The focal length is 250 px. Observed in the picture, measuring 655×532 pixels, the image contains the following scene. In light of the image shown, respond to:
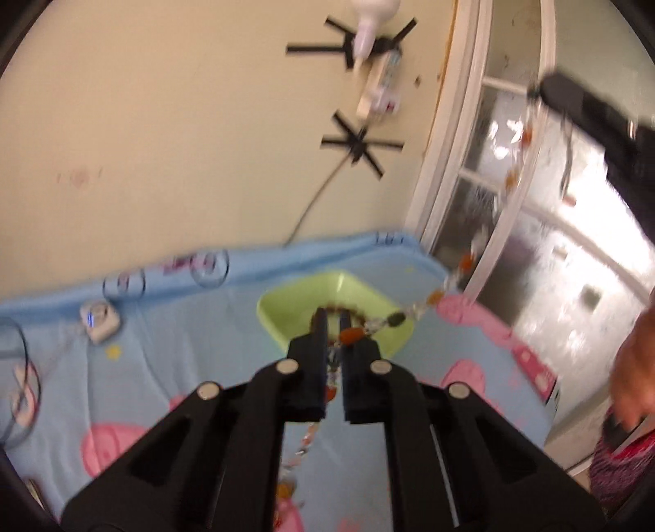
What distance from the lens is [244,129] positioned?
335 millimetres

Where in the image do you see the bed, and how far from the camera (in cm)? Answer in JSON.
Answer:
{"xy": [172, 327], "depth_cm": 30.2}

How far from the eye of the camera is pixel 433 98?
0.515 meters

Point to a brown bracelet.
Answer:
[328,310]

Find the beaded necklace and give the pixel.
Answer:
(414, 313)

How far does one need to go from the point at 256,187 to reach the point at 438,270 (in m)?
0.460

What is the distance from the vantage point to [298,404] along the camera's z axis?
0.211 ft

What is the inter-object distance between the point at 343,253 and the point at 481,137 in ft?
1.568

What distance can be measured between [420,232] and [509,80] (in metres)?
0.521

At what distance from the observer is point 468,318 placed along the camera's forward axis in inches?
17.39

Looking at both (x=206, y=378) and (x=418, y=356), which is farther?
(x=418, y=356)

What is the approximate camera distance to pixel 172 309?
0.329m

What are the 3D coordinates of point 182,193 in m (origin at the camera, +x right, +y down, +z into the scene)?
(-0.226, -0.100, 0.329)

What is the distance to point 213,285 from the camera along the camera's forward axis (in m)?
0.390

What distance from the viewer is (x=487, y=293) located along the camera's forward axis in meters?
0.564

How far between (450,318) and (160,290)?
51.1 centimetres

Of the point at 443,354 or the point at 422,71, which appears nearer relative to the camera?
the point at 443,354

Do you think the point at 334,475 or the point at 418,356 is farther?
the point at 418,356

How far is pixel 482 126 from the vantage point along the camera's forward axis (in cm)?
50.4

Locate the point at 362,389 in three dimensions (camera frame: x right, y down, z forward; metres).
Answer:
(0.010, 0.040, 0.070)
